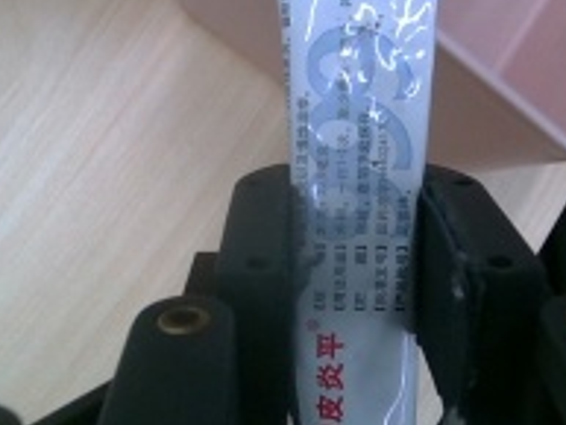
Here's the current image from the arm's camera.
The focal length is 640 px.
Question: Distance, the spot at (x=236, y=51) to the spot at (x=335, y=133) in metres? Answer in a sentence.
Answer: It's about 0.190 m.

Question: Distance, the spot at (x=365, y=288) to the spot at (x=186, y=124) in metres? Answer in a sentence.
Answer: It's about 0.186 m.

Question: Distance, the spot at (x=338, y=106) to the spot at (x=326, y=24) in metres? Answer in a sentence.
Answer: It's about 0.012 m.

